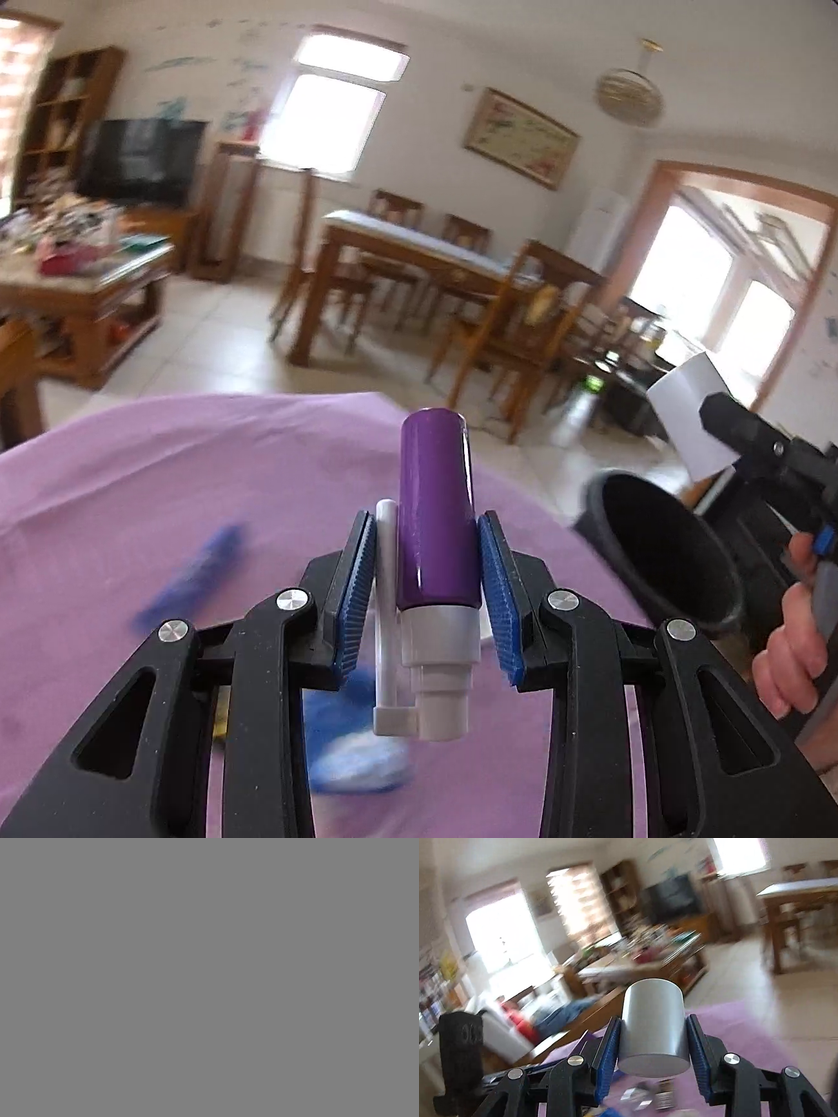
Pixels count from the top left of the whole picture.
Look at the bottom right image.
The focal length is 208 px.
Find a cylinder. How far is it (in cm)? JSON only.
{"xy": [654, 1028], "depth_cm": 10.1}
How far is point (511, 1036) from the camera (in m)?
0.845
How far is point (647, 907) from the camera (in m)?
4.320
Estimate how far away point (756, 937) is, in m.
3.043
